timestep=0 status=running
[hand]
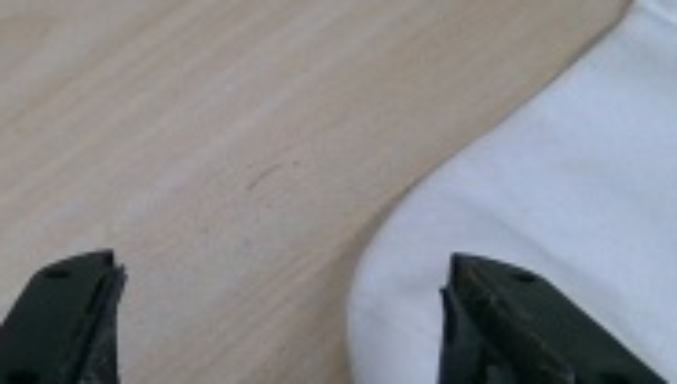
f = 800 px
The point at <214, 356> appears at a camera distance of 13.4 centimetres.
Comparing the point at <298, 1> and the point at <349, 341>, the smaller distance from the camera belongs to the point at <349, 341>.
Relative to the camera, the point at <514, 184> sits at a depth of 16.2 centimetres.
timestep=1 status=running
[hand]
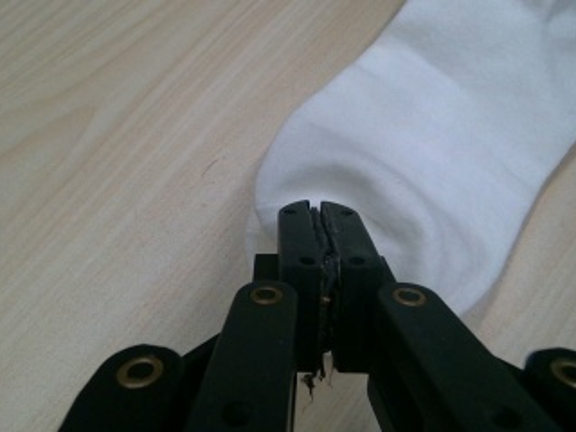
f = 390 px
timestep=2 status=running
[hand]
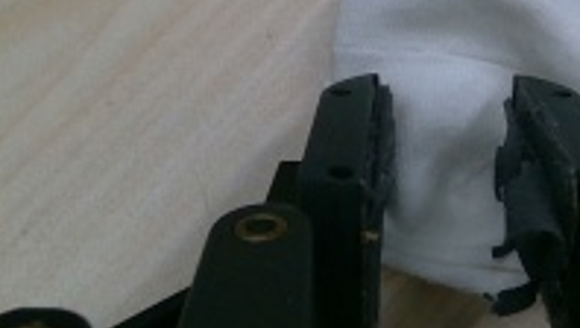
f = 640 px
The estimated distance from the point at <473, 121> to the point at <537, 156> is 1.4 centimetres.
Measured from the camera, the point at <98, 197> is 12.3 centimetres away.
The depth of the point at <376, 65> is 10.3 centimetres.
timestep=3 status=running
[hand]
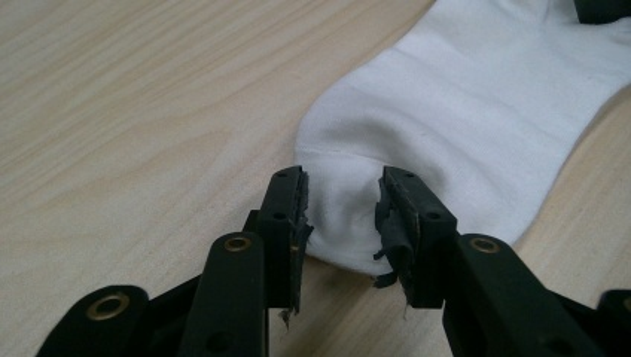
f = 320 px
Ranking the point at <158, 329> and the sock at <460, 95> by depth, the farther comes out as the sock at <460, 95>.
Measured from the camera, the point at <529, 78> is 12.8 centimetres away.
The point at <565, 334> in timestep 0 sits 8.3 centimetres from the camera.
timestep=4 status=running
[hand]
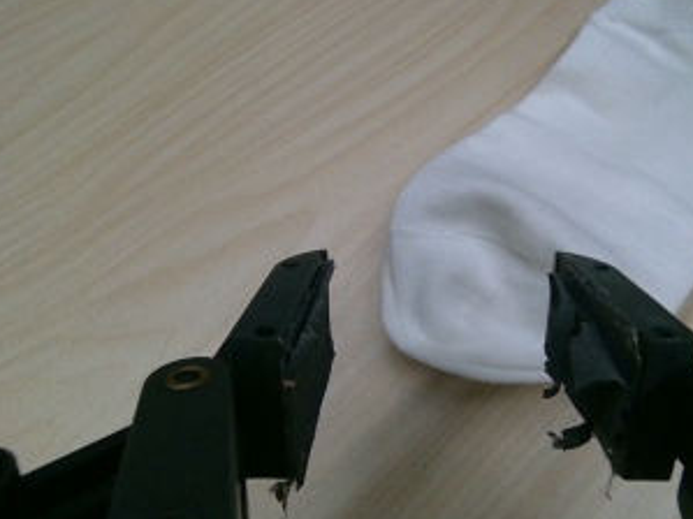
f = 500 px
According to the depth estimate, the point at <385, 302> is 14.3 centimetres from the camera.
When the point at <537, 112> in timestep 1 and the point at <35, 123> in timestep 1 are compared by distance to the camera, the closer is the point at <537, 112> in timestep 1.
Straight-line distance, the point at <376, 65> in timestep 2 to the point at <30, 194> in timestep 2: 6.7 centimetres.
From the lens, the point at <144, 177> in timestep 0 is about 15.1 centimetres away.
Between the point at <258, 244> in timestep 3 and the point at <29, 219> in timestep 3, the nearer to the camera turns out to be the point at <258, 244> in timestep 3.
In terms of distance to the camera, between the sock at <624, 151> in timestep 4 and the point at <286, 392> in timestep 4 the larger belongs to the sock at <624, 151> in timestep 4.
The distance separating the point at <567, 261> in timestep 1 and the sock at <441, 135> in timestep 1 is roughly 6.5 centimetres.
